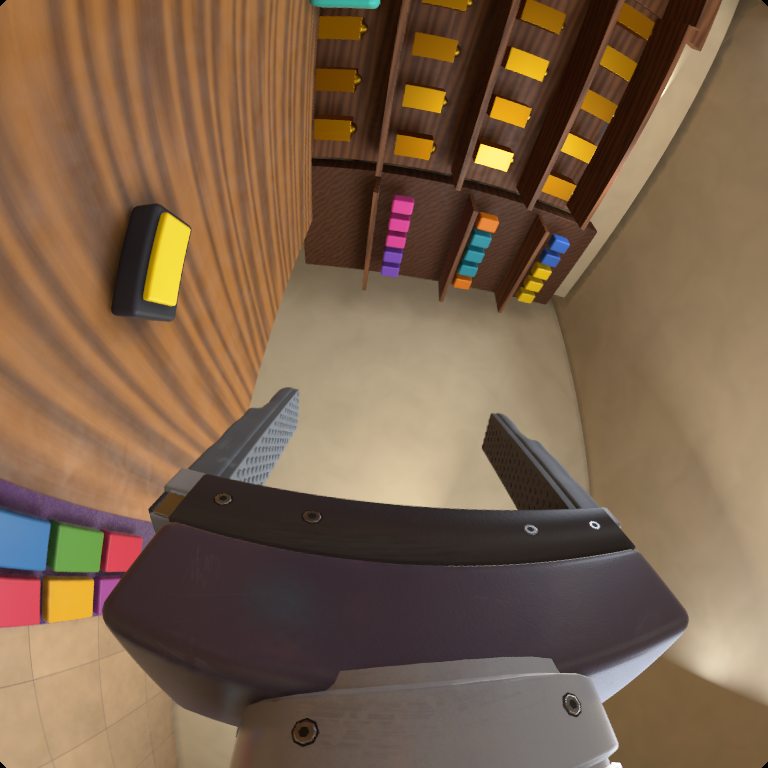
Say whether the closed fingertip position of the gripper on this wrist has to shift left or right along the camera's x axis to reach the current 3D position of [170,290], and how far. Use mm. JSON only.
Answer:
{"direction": "left", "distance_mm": 252}

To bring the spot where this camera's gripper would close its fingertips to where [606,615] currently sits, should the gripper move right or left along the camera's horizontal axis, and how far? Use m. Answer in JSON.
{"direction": "right", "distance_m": 0.035}

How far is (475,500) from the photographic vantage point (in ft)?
6.781

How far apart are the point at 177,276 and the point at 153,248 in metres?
0.055

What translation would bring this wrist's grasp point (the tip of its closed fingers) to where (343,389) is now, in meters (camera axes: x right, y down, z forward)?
(-0.298, 0.019, 2.146)

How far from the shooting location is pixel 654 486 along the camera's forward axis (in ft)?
4.969

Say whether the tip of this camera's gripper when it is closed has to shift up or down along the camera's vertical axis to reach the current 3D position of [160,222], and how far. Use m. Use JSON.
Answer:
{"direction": "up", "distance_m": 0.195}

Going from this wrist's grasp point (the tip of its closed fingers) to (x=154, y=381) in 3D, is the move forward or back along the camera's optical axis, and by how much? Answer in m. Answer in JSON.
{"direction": "forward", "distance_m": 0.193}

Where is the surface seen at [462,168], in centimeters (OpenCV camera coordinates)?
(41.9, -115.0, 143.5)

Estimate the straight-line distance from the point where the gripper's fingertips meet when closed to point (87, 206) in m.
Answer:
0.350

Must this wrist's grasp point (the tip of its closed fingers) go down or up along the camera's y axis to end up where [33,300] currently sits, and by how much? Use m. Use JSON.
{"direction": "up", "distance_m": 0.092}

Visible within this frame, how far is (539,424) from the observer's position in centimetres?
240.0

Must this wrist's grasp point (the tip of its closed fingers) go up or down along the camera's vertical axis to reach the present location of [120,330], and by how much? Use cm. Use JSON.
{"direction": "up", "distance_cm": 8.4}

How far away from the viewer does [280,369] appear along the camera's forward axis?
233.9cm

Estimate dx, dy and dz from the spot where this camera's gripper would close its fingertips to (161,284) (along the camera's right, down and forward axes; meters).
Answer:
(-0.250, -0.130, 0.103)

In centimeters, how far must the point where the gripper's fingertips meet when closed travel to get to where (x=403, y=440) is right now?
206.2

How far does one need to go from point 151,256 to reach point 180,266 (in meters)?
0.053

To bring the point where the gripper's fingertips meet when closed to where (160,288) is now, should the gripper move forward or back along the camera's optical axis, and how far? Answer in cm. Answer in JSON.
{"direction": "forward", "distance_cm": 10.2}

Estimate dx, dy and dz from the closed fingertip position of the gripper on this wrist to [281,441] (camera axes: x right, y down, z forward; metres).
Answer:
(-0.055, 0.006, -0.037)

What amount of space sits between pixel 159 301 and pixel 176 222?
9.3 centimetres
